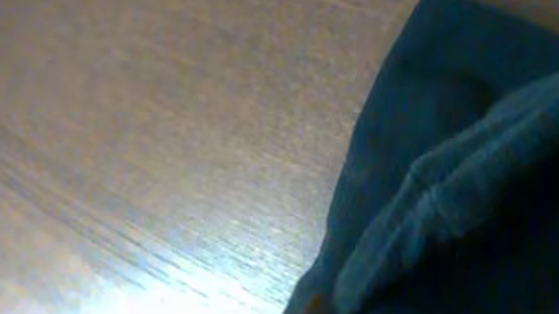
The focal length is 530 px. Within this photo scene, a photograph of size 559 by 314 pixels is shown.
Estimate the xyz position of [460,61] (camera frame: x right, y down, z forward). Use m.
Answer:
(0.068, -0.036, 0.194)

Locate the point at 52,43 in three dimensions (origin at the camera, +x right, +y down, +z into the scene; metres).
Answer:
(-0.137, -0.069, 0.352)

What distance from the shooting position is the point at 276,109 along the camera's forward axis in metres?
0.249

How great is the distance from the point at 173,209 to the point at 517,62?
0.183m

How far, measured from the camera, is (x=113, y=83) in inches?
12.45

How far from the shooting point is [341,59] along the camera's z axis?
0.229 meters

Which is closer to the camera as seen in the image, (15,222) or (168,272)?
(168,272)

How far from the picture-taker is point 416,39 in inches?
8.06

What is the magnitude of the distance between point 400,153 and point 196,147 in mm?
114

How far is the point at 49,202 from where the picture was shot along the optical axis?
34.7cm

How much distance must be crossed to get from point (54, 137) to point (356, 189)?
0.707 feet

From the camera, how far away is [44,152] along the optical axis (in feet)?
1.155

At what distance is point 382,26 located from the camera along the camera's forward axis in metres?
0.219

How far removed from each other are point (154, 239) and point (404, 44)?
0.169 metres

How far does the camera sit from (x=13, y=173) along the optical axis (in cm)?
37.1

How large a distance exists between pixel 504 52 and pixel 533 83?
0.052 ft

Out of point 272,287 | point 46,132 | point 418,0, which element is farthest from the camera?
point 46,132

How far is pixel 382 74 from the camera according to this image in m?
0.212

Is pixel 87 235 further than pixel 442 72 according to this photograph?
Yes

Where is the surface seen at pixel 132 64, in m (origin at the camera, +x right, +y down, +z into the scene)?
(-0.079, -0.050, 0.308)

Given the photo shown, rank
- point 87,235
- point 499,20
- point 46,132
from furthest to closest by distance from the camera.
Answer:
point 46,132 > point 87,235 > point 499,20

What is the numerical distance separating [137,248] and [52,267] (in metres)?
0.079

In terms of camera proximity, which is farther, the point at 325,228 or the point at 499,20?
the point at 325,228
